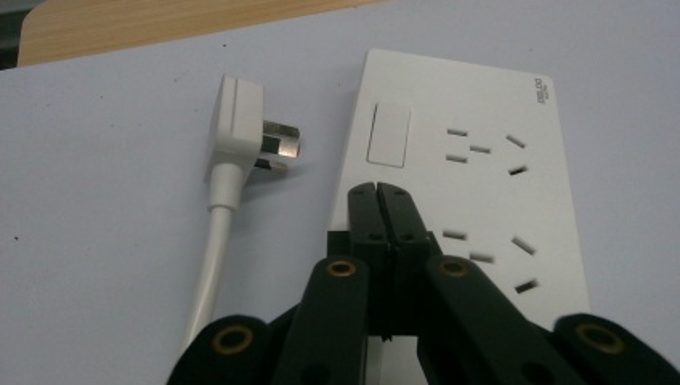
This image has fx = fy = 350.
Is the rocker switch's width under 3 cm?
Yes

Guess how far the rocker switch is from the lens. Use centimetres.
13 cm.

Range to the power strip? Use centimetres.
13 cm, roughly.

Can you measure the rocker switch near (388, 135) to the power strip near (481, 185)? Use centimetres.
roughly 4 cm

